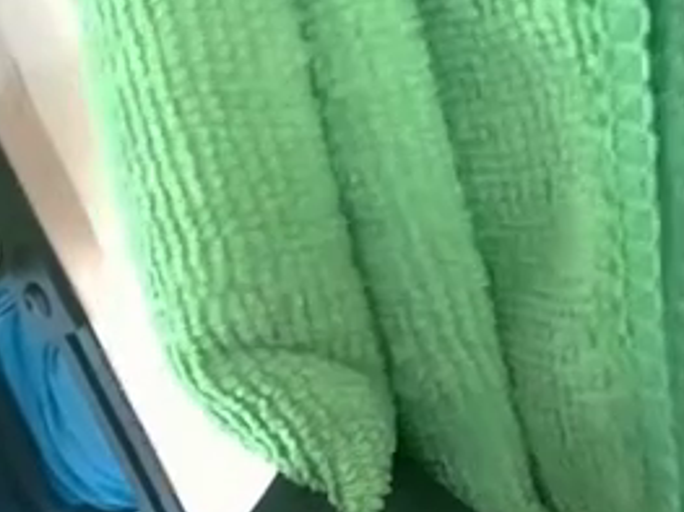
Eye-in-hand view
dist point (x=16, y=180) to point (x=287, y=461) (inches) = 4.7
shallower of point (x=123, y=427) and point (x=287, y=461) = point (x=287, y=461)
point (x=123, y=427) ↔ point (x=334, y=474) distance (inches) = 4.4
more distant: point (x=230, y=365) or point (x=16, y=180) = point (x=16, y=180)
less depth (point (x=206, y=479) vs point (x=334, y=474)) = point (x=334, y=474)
